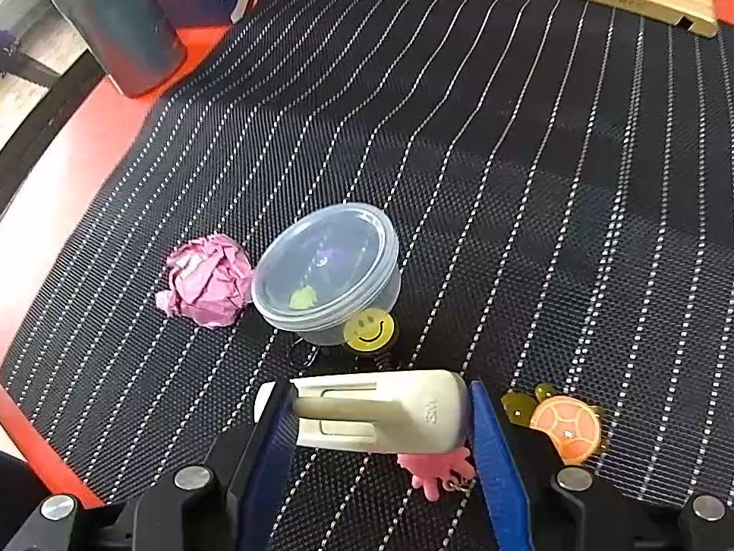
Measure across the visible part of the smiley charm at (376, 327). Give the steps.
True span ≈ 2.0 cm
Endpoints: (349, 348), (393, 316)
Span in pixels = √((393 − 349)² + (348 − 316)²) = 54 px
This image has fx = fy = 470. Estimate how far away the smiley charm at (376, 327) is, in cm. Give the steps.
Distance = focal length × true span / span in pixels = 470 × 2.0 / 54 = 17.4 cm
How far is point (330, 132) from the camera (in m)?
0.240
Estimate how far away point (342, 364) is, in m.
0.184
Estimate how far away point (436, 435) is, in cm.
11.4
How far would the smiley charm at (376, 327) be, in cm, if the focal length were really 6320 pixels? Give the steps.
Distance = focal length × true span / span in pixels = 6320 × 2.0 / 54 = 234.1 cm
